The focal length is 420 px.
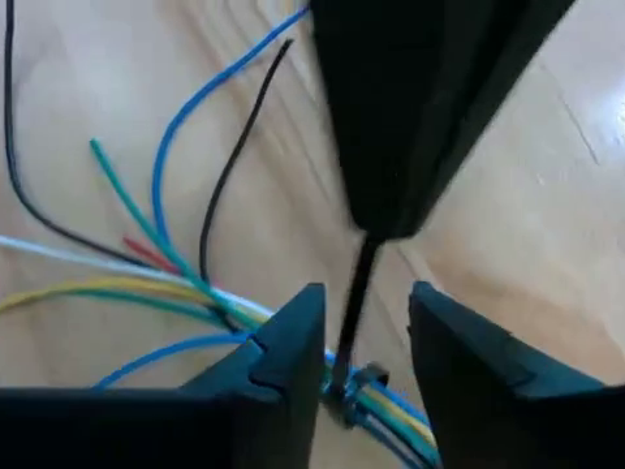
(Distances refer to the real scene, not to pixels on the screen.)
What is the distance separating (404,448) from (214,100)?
5.64 inches

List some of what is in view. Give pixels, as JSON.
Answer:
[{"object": "ziptie", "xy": [360, 306]}]

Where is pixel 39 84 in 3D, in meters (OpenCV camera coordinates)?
(-0.105, -0.058, 0.169)

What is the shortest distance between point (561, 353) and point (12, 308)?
18.9cm

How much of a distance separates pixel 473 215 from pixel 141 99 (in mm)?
136

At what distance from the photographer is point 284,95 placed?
0.170 metres

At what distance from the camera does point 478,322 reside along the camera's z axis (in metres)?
0.079

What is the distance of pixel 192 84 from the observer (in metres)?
0.170

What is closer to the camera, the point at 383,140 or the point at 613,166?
the point at 383,140

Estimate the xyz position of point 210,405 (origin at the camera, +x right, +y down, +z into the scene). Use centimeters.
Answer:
(-0.8, 1.4, 3.4)

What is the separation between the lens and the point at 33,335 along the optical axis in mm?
146

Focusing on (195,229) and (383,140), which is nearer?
(383,140)

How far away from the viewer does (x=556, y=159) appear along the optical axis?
165 mm

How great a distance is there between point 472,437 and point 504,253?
4.00 inches

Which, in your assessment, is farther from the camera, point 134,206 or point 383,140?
point 134,206

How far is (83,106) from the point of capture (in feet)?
0.548

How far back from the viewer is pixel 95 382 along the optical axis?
0.142m

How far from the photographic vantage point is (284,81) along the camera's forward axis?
6.75 inches
